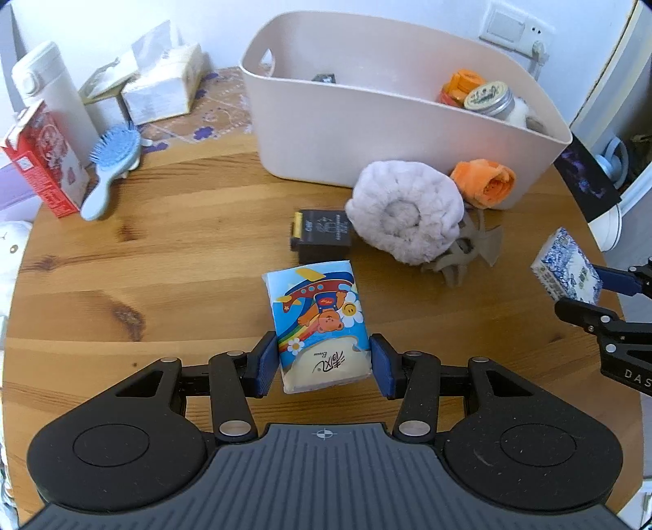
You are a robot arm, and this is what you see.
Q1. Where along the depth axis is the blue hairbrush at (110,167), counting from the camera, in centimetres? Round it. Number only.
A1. 26

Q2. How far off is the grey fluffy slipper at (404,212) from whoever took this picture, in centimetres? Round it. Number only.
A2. 22

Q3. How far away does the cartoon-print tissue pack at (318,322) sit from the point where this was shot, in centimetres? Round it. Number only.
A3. 14

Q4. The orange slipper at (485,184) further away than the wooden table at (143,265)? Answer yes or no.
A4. no

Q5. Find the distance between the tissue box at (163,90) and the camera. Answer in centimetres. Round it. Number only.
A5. 29

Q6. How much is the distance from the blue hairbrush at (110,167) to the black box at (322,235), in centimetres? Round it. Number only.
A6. 26

